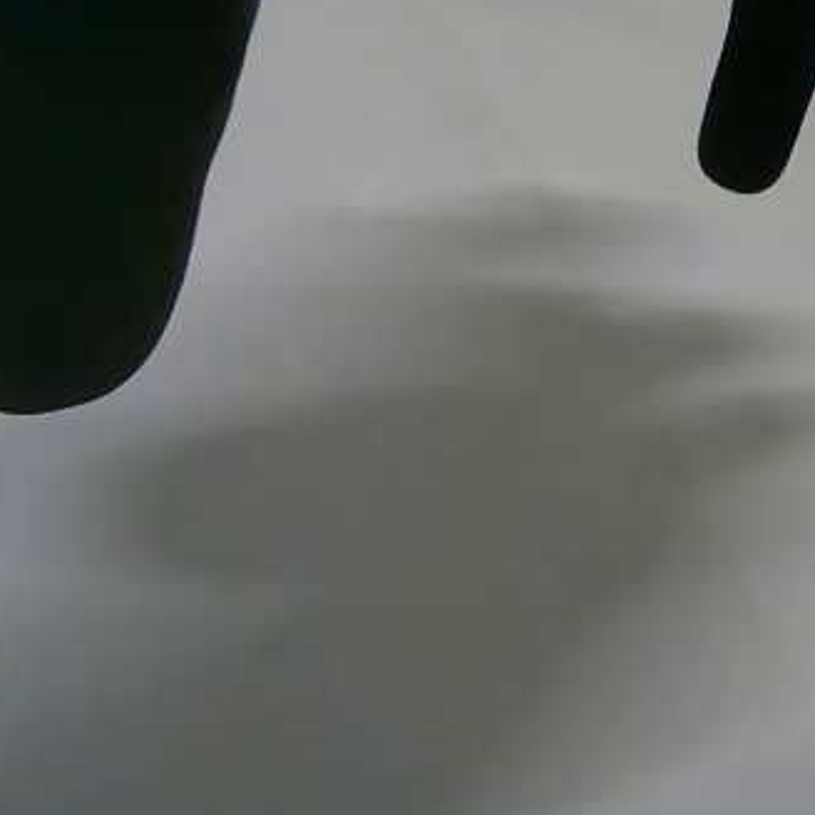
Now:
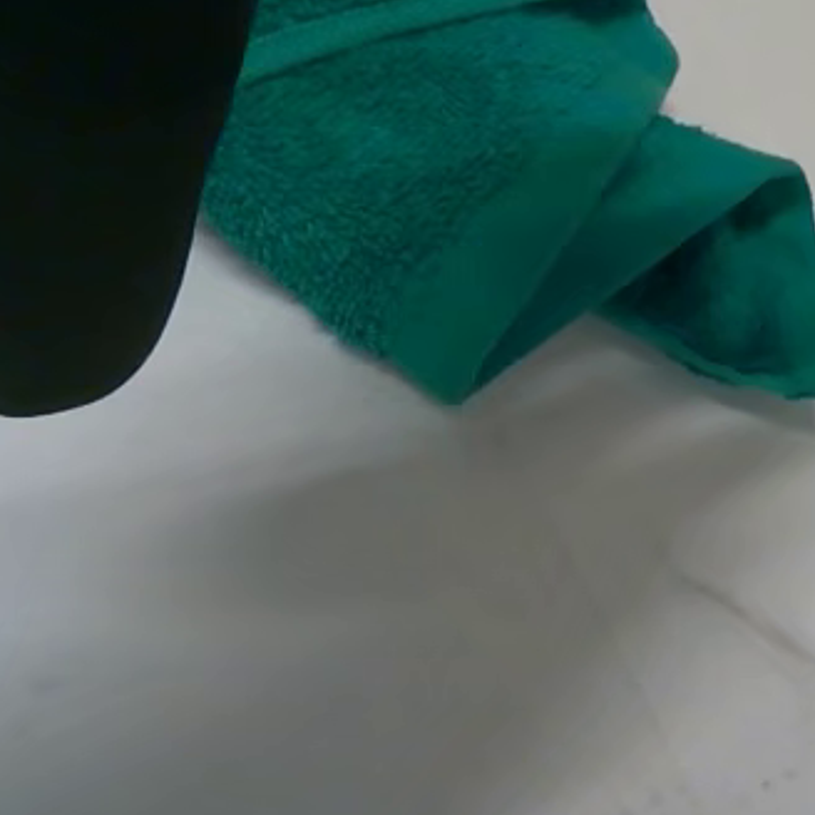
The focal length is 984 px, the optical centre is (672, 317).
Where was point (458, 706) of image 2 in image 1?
[653, 705]
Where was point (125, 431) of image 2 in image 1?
[329, 399]
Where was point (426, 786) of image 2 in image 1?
[630, 784]
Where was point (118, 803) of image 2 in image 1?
[346, 773]
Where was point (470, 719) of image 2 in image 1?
[665, 719]
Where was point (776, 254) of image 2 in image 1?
moved
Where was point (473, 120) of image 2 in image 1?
moved
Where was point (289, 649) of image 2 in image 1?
[493, 631]
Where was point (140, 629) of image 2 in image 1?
[355, 598]
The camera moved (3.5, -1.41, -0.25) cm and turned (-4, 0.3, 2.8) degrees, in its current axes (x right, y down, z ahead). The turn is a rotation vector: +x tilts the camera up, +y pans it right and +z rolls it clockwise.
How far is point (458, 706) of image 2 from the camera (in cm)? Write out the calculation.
Match in image 1: (653, 705)
Lens distortion: small
Corrected for the turn = (653, 705) rotated by (4, -0.3, -2.8) degrees = (665, 628)
Disparity in x = 665 - 458 = 207 px
Pixels from centre = 665 - 672 = -7 px
Depth = (focal length · move right - pixels from centre · move ahead) / disparity = (984 · 3.5 - (-7) · (-0.25)) / 207 = (3444 - 1.75) / 207 = 3442.25 / 207 = 16.6 cm
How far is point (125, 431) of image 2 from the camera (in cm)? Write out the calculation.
Match in image 1: (329, 399)
Lens distortion: small
Corrected for the turn = (329, 399) rotated by (4, -0.3, -2.8) degrees = (327, 347)
Disparity in x = 327 - 125 = 202 px
Pixels from centre = 327 - 672 = -345 px
Depth = (focal length · move right - pixels from centre · move ahead) / disparity = (984 · 3.5 - (-345) · (-0.25)) / 202 = (3444 - 86.25) / 202 = 3357.75 / 202 = 16.6 cm
